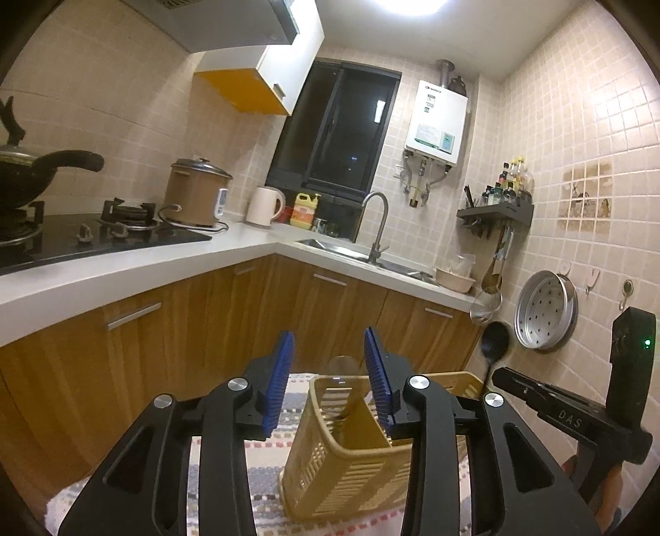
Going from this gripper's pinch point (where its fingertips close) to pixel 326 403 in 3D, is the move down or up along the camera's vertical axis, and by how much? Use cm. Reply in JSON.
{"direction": "down", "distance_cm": 6.5}

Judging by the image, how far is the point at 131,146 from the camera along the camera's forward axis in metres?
0.669

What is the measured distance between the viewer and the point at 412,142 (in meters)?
1.326

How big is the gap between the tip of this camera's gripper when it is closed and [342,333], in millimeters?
1008

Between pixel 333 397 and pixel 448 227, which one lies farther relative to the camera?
pixel 448 227

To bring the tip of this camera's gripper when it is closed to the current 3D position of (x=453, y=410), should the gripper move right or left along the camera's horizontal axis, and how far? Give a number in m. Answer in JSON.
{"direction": "right", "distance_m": 0.038}

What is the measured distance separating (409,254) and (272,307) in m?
0.935

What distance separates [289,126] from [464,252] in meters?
1.457

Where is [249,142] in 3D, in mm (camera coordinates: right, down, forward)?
(-481, -793, 1332)

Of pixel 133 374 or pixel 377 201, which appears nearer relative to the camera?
pixel 133 374

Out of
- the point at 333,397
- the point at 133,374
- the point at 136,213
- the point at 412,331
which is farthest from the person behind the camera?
the point at 412,331

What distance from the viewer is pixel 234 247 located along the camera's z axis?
2.314 feet

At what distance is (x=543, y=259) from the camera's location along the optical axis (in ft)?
2.312

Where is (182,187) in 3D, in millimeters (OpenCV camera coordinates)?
(-544, -323, 793)

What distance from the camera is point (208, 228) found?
890mm

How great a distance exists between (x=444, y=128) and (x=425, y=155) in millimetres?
231

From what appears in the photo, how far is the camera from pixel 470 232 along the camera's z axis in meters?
1.326

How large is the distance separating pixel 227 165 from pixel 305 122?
65.5cm

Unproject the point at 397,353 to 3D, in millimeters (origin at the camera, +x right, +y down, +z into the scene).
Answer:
(314, 360, 1098)

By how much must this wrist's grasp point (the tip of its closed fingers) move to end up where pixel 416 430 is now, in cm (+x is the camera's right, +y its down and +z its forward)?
(2.7, 1.3, -6.7)

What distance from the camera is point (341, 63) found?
4.631 feet

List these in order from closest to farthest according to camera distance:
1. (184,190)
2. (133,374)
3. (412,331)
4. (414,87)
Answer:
(133,374) < (184,190) < (412,331) < (414,87)

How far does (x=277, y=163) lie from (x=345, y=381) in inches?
68.64

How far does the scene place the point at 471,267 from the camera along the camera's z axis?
118.6 centimetres

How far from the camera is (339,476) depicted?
0.123 meters

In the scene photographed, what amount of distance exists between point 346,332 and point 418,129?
1.253m

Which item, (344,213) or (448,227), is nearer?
(448,227)
